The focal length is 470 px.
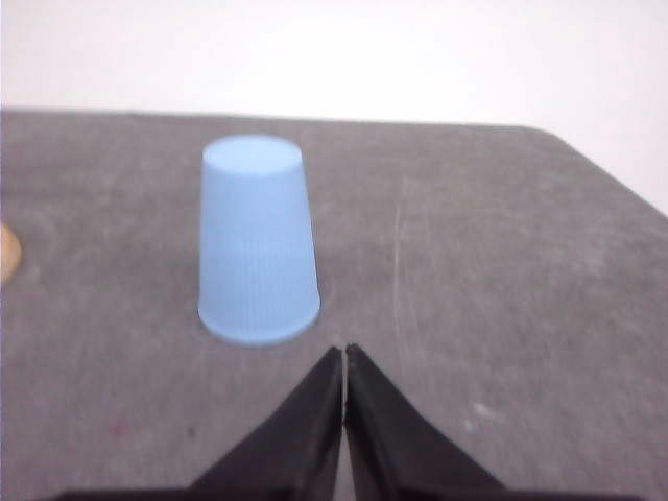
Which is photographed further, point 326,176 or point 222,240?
point 326,176

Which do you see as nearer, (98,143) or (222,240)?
(222,240)

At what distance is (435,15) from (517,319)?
476 millimetres

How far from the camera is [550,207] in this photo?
49.7cm

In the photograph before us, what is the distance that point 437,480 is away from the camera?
6.8 centimetres

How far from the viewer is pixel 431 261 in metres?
0.391

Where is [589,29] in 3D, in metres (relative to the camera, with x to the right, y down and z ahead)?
(0.343, -0.306, 0.660)

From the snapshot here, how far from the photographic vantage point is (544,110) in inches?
28.27

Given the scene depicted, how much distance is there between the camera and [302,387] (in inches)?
3.90

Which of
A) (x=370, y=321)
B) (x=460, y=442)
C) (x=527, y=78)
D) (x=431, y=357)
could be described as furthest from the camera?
(x=527, y=78)

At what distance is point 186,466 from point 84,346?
11.2cm

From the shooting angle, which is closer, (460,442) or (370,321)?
(460,442)

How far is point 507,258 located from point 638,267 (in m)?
0.110

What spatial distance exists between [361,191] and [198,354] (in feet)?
0.888

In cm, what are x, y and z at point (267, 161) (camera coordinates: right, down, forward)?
(-4.3, -5.0, 26.9)

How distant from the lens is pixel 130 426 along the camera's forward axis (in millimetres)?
242

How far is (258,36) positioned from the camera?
639mm

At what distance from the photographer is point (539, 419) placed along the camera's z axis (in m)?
0.262

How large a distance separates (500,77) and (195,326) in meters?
0.583

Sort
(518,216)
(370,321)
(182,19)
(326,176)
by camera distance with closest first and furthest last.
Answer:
(370,321), (518,216), (326,176), (182,19)

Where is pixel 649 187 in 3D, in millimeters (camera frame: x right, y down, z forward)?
(517, -104, 800)

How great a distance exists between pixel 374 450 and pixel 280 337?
0.758ft

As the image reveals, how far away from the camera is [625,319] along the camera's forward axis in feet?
1.122
